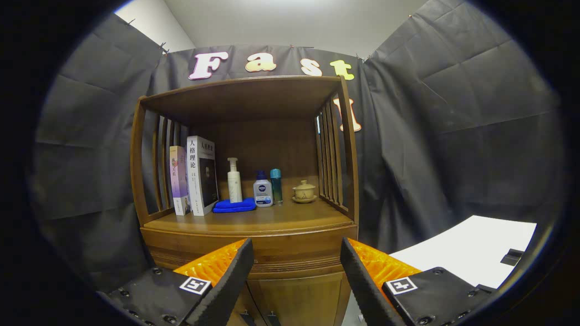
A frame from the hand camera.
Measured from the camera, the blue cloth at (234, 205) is 21.2 inches away.
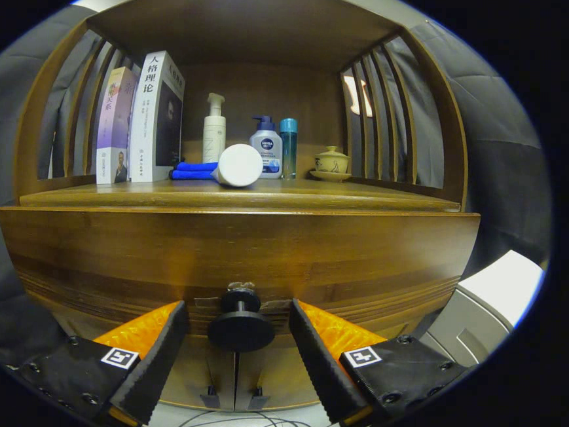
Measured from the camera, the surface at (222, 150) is 15.2 inches away.
